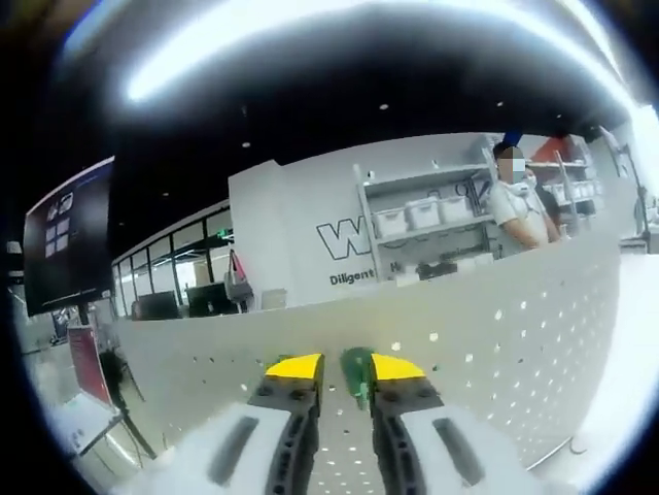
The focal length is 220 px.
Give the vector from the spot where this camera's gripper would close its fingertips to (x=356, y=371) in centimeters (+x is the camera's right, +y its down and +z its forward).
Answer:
(-0.1, 2.6, 0.6)

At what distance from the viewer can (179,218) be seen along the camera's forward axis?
330.1 centimetres

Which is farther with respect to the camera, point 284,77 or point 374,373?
point 284,77

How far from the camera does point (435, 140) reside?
8.316 feet

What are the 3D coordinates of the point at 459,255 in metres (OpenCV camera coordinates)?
(1.431, 0.023, 2.389)

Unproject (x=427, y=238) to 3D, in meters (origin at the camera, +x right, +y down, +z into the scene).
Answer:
(0.999, -0.171, 2.413)

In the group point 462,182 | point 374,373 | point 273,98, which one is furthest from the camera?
point 462,182

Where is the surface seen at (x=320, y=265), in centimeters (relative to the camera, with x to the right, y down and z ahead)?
(-26.1, 14.7, 261.7)

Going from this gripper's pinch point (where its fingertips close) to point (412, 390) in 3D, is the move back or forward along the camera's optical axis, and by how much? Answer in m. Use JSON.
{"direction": "back", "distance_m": 0.049}

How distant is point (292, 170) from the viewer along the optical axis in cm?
270.5

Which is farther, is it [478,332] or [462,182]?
[462,182]

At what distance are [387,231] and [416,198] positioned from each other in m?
0.776

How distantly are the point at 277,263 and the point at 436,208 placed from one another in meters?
1.868

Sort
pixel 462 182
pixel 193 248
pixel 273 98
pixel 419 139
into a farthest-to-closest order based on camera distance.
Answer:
pixel 193 248 > pixel 419 139 > pixel 462 182 > pixel 273 98

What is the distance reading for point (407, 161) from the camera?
256.4 centimetres

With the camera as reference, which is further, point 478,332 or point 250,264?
point 250,264

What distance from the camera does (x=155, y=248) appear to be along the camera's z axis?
11.858 feet

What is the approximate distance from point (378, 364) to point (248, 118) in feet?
8.008

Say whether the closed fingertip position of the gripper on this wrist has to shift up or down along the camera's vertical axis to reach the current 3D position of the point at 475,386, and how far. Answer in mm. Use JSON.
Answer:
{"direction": "down", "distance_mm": 48}

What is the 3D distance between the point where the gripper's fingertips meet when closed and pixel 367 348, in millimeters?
10

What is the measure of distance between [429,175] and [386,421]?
92.82 inches

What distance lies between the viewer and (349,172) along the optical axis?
103.37 inches

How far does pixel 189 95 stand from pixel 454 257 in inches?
130.89

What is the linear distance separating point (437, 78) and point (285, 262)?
2.738 metres

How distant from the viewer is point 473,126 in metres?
2.376

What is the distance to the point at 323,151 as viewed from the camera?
2700 millimetres

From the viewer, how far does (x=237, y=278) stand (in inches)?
95.66
